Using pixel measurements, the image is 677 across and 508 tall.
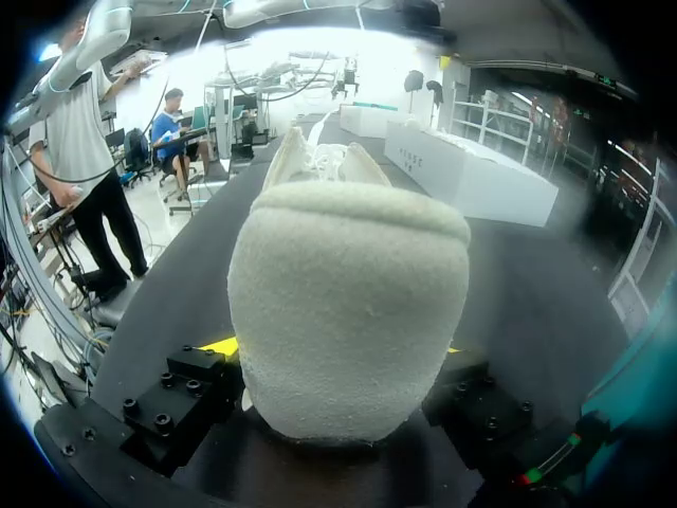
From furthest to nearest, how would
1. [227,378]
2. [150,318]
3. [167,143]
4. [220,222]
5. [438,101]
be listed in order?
[438,101] → [167,143] → [220,222] → [150,318] → [227,378]

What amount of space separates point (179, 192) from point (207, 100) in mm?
1351

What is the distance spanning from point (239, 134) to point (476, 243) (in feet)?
12.926

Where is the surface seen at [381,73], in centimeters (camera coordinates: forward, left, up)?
(301.6, -90.8, 332.5)

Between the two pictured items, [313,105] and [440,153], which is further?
[313,105]

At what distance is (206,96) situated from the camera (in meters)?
1.333

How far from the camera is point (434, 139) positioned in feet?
1.030

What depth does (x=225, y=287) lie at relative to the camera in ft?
0.558

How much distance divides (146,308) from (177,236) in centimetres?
11.4

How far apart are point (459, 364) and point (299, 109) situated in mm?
4233

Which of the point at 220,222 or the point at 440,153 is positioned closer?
the point at 220,222

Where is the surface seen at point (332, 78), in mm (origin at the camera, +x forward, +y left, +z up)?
(2000, -11, 2044)

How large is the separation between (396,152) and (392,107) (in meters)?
1.277

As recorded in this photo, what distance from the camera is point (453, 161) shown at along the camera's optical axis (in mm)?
273

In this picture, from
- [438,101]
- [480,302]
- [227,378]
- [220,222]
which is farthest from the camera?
[438,101]

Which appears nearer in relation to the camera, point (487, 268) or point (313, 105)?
point (487, 268)

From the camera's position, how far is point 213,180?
1630 mm

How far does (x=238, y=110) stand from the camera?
267.6cm

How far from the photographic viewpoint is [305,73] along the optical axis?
5.713ft

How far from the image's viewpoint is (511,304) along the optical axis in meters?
0.162

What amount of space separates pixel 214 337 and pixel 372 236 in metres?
0.138

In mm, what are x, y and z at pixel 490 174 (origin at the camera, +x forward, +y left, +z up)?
(252, -233, 119)

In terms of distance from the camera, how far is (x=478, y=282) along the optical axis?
0.186 metres
